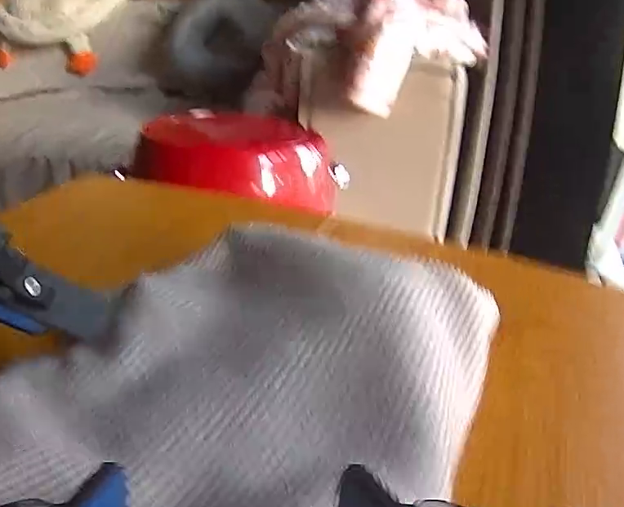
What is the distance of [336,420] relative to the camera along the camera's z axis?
22.1 centimetres

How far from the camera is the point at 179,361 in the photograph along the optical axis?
24.8 centimetres

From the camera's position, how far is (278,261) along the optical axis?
32.1 cm

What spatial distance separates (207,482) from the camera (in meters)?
0.191

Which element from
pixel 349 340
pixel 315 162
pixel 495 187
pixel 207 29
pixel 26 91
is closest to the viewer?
pixel 349 340

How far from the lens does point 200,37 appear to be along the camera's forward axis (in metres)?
1.474

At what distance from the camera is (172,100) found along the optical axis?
1.441 meters

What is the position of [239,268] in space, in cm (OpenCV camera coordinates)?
(-3.9, 0.8, 32.6)

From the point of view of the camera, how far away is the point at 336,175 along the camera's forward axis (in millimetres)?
765

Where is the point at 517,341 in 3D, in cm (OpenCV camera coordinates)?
(13.2, 5.3, 37.2)

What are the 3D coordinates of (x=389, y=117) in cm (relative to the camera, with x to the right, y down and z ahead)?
(11.7, -20.3, 89.2)

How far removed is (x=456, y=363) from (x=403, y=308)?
36 mm

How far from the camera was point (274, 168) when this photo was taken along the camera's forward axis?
2.186 feet

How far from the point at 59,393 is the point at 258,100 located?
2.946 ft

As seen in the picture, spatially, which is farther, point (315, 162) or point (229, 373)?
point (315, 162)

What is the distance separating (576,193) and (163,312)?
1284 mm

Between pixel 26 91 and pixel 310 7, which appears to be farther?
pixel 26 91

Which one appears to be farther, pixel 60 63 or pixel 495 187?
pixel 60 63

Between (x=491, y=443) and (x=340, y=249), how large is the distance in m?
0.127

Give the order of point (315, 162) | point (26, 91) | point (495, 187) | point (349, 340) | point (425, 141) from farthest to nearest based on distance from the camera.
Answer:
point (26, 91), point (495, 187), point (425, 141), point (315, 162), point (349, 340)

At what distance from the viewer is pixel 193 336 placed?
26.5 cm

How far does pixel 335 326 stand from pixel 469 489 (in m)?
0.093

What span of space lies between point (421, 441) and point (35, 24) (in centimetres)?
176.1
